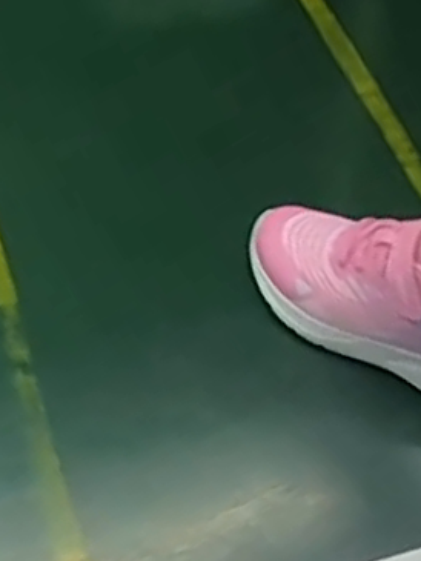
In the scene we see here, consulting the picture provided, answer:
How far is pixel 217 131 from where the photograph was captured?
1.044 m

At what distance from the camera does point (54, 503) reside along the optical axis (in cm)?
61.0

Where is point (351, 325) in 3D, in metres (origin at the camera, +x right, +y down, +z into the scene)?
(0.097, 0.030, 0.655)

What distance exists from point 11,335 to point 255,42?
436 millimetres

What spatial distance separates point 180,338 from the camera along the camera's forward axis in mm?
720

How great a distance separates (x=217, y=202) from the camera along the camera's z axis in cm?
108.2

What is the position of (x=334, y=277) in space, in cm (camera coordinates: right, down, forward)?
(8.6, -0.2, 66.2)

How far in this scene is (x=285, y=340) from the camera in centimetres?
69.2

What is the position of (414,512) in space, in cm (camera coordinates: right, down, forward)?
(14.9, 16.9, 67.9)

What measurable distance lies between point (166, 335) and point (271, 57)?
0.363 meters

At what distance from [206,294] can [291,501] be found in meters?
0.184

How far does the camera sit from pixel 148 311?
0.742 meters

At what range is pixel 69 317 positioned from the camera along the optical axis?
762 mm

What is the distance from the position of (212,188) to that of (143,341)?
374 mm

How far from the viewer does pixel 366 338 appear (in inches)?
25.70

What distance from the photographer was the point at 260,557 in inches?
22.55
